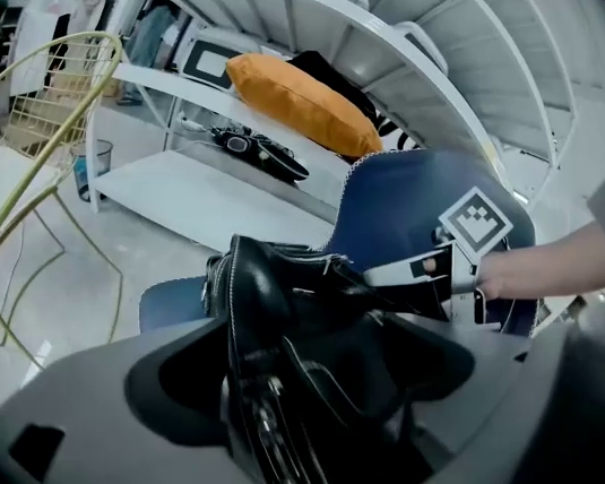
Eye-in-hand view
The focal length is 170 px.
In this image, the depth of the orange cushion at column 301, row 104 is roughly 29.9 cm.
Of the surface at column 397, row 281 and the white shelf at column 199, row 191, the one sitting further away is the white shelf at column 199, row 191.
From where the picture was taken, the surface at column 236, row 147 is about 106.5 cm away.
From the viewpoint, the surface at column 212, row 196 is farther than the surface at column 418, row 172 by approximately 56.3 cm.
